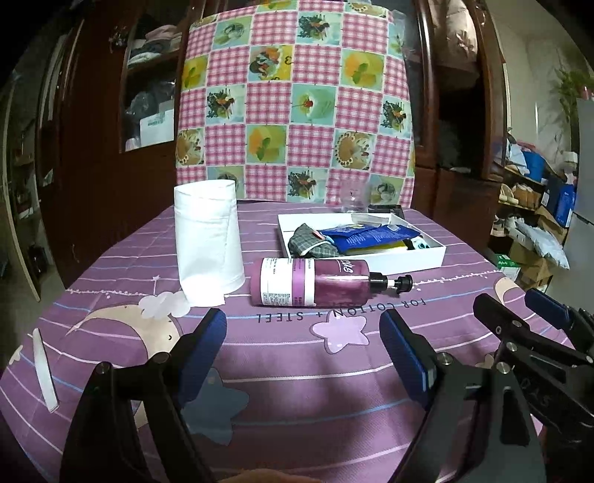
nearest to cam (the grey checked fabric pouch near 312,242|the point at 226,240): the point at 226,240
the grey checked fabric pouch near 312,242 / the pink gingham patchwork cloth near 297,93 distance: 44 cm
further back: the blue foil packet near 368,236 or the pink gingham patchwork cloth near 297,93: the pink gingham patchwork cloth
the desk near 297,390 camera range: 16 cm
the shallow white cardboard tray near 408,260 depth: 32 cm
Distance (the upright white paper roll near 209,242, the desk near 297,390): 18 cm
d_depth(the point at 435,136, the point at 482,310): 48 cm
